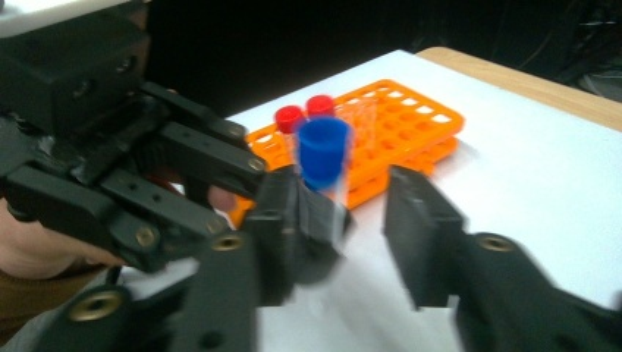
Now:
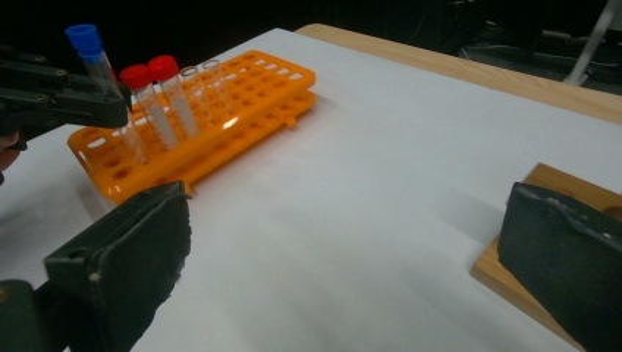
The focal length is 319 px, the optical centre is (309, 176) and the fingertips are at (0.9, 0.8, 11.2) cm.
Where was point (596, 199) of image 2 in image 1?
out of view
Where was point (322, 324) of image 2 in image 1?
out of view
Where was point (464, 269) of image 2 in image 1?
out of view
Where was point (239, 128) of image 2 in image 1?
[376, 173]
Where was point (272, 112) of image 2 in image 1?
[411, 157]
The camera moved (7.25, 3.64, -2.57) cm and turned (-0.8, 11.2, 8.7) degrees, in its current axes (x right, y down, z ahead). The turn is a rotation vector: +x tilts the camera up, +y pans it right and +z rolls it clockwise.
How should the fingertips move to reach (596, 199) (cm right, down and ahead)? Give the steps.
Same point in image 1: out of view, so can't triangulate
Depth ~ 15.5 cm
Right of the camera ~ 14.1 cm
Down from the camera ~ 1.1 cm
Offset = (right, down, depth) - fingertips = (14.1, 1.1, 15.5) - (0.9, 0.8, 11.2) = (13.2, 0.3, 4.3) cm
Would the fingertips close on that exact spot? no
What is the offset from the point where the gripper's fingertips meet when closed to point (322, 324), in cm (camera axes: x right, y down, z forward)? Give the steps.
Same point in image 1: out of view, so can't triangulate
Depth ~ 21.0 cm
Right of the camera = (x - centre x) * depth / focal length = (322 - 309) * 21.0 / 319 = 0.9 cm
Down from the camera = (y - centre y) * depth / focal length = (324 - 176) * 21.0 / 319 = 9.7 cm
Offset = (right, down, depth) - fingertips = (0.9, 9.7, 21.0) - (0.9, 0.8, 11.2) = (0.0, 8.9, 9.8) cm
Would the fingertips close on that exact spot? no
